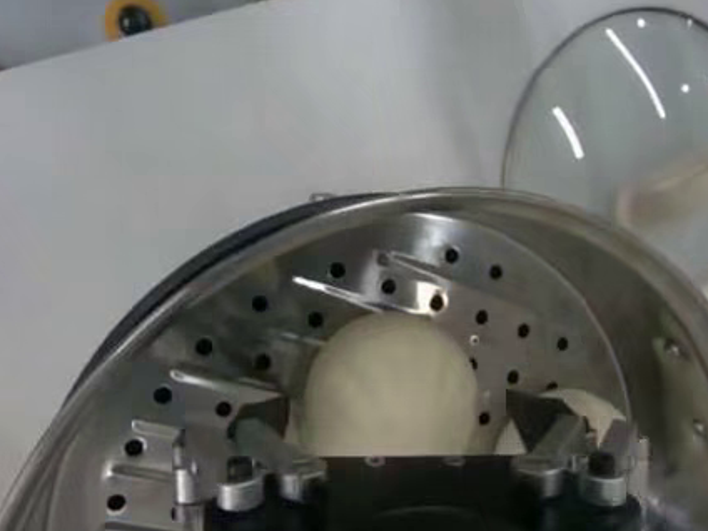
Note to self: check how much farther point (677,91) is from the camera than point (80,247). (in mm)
~120 mm
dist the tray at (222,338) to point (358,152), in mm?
~208 mm
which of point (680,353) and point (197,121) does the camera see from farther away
Point (197,121)
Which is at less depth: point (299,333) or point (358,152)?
Point (299,333)
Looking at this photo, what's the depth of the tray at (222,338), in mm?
~227 mm
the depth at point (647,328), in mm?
~251 mm
